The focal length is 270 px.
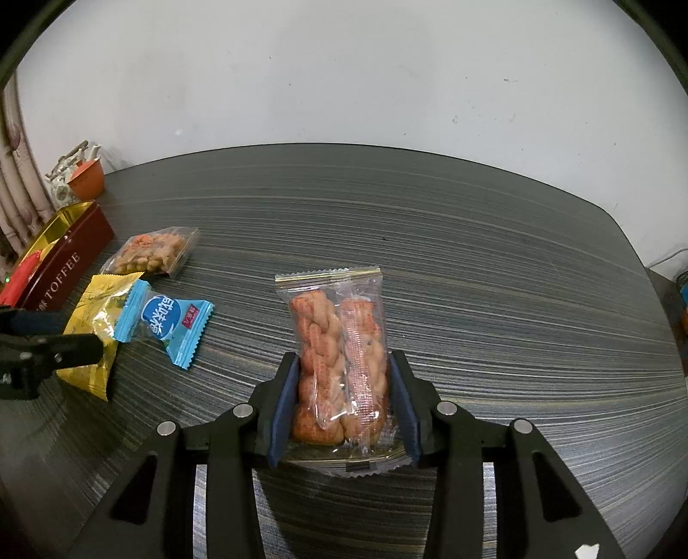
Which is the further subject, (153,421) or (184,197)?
(184,197)

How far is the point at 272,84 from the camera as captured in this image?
0.27 m

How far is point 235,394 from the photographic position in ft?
0.39

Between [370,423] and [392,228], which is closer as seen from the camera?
[370,423]

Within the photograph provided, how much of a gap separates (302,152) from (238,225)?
16.2 centimetres

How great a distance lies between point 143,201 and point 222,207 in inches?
6.24

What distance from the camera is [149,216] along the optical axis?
23.8 cm

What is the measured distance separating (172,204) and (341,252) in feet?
0.71

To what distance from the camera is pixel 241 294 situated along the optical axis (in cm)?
16.0

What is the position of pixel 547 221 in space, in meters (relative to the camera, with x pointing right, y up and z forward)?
(0.220, 0.075, 0.214)

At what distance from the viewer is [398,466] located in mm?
93

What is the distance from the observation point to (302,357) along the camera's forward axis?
0.354ft

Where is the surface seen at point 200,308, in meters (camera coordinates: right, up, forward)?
(-0.085, -0.011, 0.144)

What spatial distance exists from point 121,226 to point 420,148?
1.291 feet

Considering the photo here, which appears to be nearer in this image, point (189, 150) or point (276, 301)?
point (276, 301)

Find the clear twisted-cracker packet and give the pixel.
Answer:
(338, 348)

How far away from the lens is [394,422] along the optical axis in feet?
0.31

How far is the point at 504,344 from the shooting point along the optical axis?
13.2cm
